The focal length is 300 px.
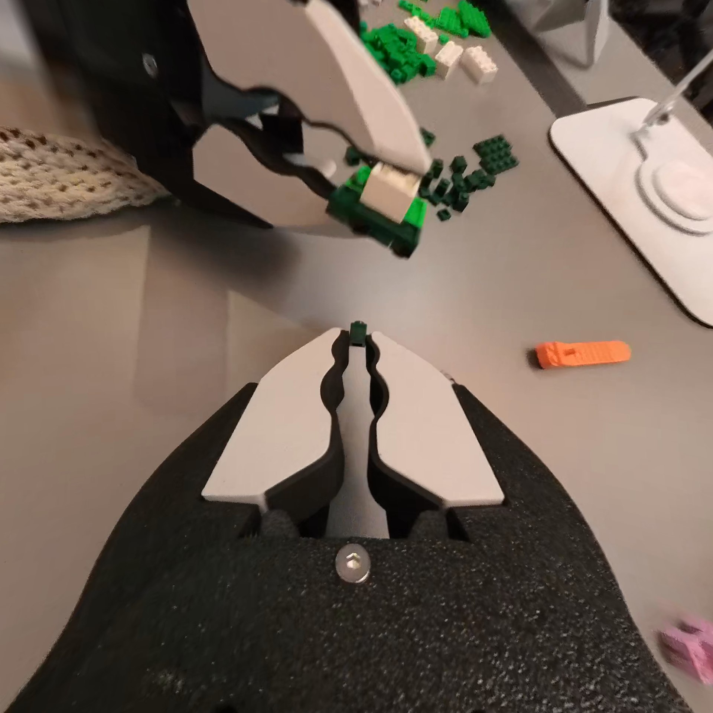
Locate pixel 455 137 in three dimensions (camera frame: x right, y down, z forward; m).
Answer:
(0.083, -0.185, 0.253)

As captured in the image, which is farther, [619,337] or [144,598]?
[619,337]

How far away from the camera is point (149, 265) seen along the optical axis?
177mm

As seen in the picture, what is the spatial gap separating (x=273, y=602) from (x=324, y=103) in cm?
13.0

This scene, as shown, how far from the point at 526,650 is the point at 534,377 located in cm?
18.3

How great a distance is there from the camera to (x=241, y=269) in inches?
7.32

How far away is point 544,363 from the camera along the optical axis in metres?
0.19

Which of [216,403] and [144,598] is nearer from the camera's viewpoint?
[144,598]

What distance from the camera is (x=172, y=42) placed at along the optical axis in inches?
4.13

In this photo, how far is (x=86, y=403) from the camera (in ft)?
0.49

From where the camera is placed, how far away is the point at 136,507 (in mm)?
61

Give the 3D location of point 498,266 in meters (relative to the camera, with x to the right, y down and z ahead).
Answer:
(0.104, -0.066, 0.219)

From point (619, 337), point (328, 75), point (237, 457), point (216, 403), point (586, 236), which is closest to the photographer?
point (237, 457)

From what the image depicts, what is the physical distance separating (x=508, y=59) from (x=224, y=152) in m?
0.35

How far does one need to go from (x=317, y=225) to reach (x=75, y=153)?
0.492 ft

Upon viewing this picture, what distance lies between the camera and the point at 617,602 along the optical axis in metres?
0.05

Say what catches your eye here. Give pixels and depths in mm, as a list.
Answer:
- orange brick separator (582,354): 199 mm
- tiny dark green brick (357,332): 142 mm

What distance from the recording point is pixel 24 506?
134mm
